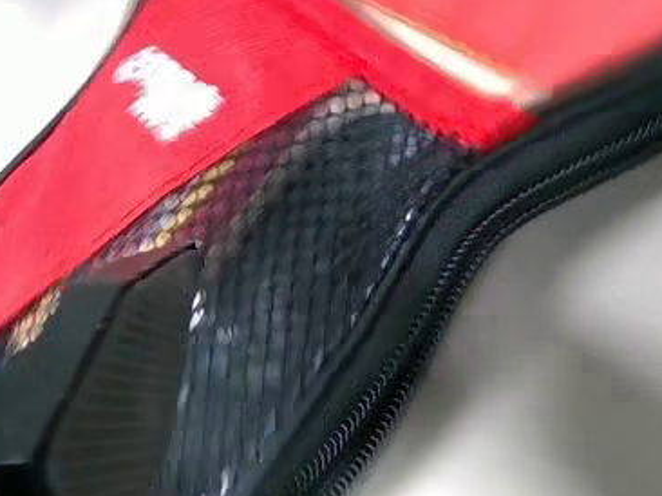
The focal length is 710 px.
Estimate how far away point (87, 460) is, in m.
0.066
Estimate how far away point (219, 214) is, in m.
0.155
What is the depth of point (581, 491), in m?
0.126
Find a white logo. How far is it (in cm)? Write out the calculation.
Location: (172, 100)
Edges: (138, 117), (185, 70)
Size in pixels = sqrt((185 - 138)**2 + (117 - 70)**2) = 66 px
Physical size ~ 1.7 cm
Distance from the camera = focal length * physical size / size in pixels = 710 * 1.7 / 66 = 18.3 cm
